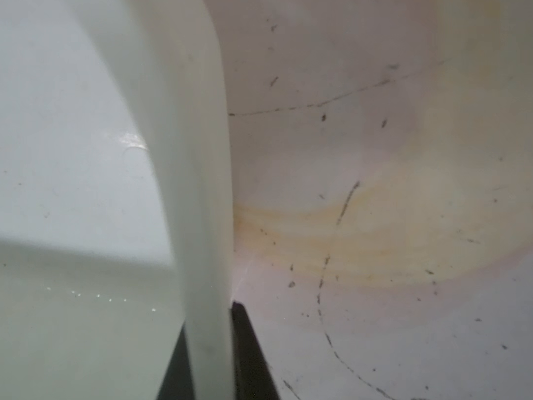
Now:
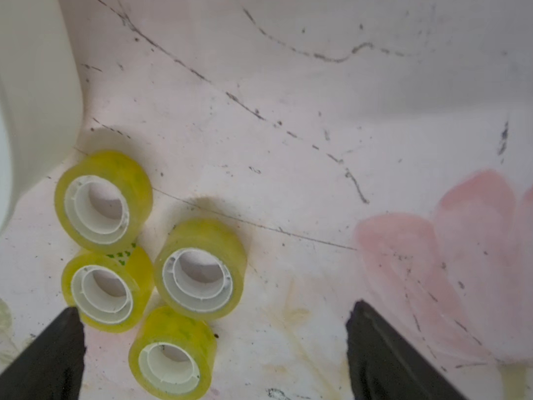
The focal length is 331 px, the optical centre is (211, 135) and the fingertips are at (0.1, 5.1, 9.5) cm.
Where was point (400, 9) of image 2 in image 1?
[465, 390]
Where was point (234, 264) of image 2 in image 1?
out of view
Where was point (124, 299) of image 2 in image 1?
out of view
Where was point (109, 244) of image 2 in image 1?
out of view
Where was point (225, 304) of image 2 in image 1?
out of view
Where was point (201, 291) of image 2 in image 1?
out of view
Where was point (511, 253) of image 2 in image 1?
out of view
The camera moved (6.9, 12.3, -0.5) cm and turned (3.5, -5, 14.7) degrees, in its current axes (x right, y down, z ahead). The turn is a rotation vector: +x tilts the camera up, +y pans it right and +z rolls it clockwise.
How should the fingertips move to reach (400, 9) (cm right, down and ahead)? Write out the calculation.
In image 1: (465, 390)
Lens distortion: small
With the camera's turn undone = (465, 390) rotated by (-3.5, 5, -14.7) degrees = (597, 360)
Parallax in y = 360 - 9 = 351 px
Pixels from centre = 360 - 135 = 225 px
Depth = (focal length * move down - pixels from centre * move ahead) / parallax = (331 * 12.3 - 225 * (-0.5)) / 351 = (4071.3 - (-112.5)) / 351 = 4183.8 / 351 = 11.9 cm
Right of the camera ~ 6.8 cm
Down from the camera ~ -4.2 cm
Offset = (right, down, depth) - fingertips = (6.8, -4.2, 11.9) - (0.1, 5.1, 9.5) = (6.7, -9.3, 2.4) cm
If I closed now, would that point be between the fingertips? no
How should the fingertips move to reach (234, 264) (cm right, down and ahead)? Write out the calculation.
In image 1: out of view, so can't triangulate
Depth by eye ~ 15.9 cm
Right of the camera ~ 1.1 cm
Down from the camera ~ 5.8 cm
Offset = (right, down, depth) - fingertips = (1.1, 5.8, 15.9) - (0.1, 5.1, 9.5) = (1.0, 0.7, 6.4) cm
If I closed now, would that point be between the fingertips? no
